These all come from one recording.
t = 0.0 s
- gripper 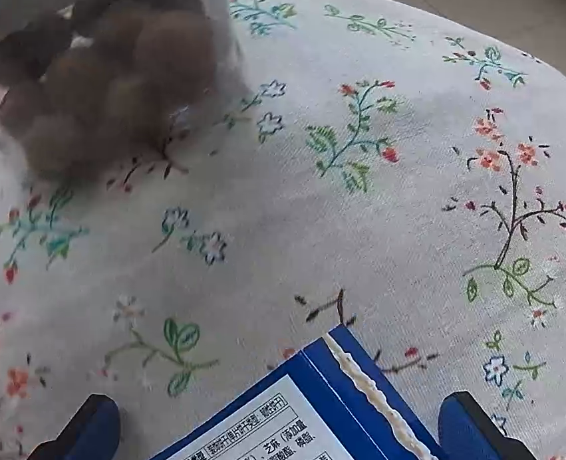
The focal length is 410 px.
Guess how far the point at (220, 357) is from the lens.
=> 100 mm
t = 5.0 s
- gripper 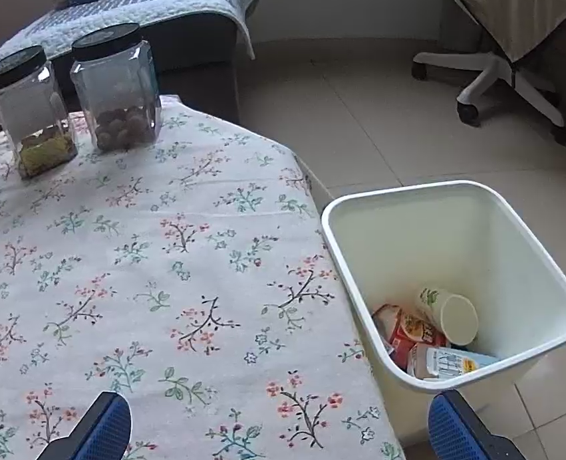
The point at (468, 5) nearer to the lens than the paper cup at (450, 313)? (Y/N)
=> N
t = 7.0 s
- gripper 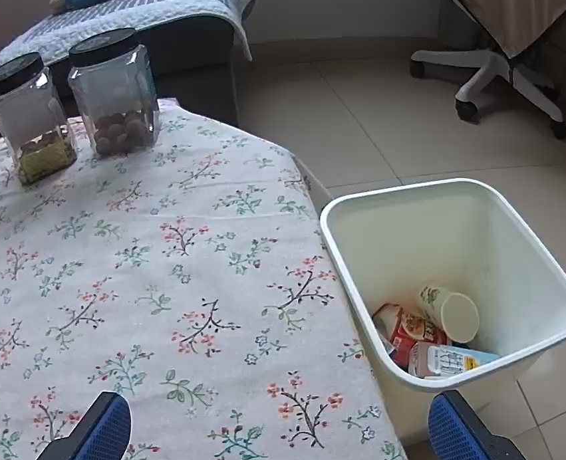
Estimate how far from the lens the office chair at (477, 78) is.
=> 1104 mm
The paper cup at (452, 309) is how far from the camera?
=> 478 mm
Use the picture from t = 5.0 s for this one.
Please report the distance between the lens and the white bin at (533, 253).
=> 376 mm
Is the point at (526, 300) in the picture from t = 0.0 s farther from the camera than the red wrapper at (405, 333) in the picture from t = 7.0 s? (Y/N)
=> N
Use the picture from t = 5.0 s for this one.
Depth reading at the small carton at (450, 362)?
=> 434 mm
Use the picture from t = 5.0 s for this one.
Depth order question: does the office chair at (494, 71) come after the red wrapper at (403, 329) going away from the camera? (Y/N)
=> Y
